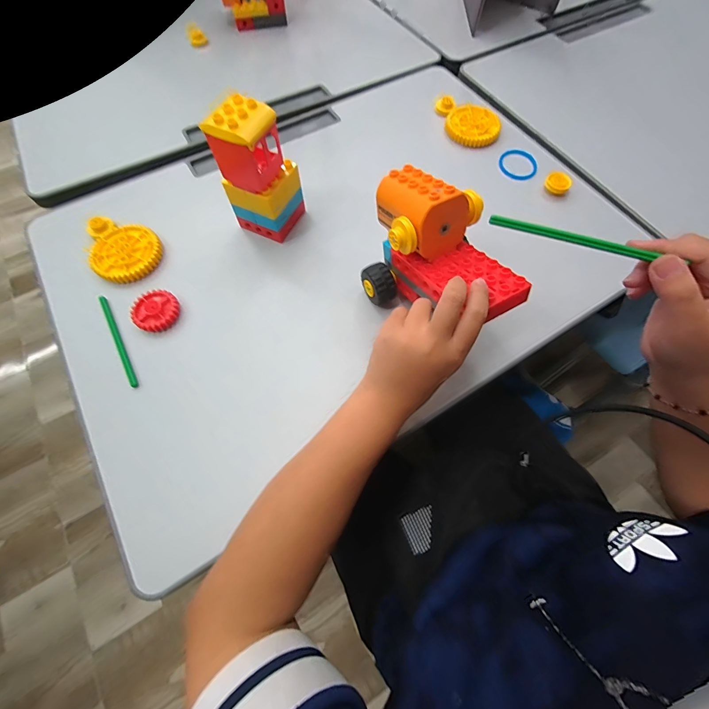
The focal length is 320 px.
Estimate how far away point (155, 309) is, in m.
0.363
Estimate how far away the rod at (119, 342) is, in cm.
36.1
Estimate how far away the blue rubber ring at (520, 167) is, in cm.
47.7
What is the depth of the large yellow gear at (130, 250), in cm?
40.1
